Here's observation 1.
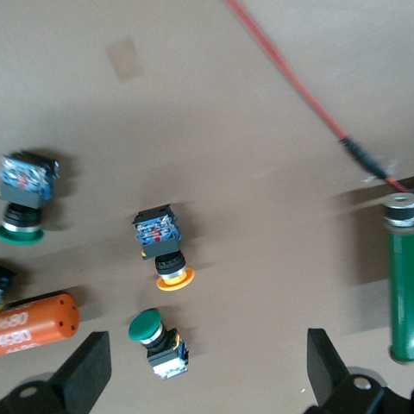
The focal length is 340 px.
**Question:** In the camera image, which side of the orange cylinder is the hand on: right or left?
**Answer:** Right

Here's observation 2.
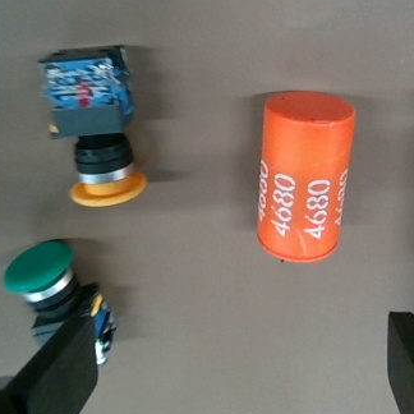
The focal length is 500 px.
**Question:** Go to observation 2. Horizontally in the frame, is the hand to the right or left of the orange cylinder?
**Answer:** Left

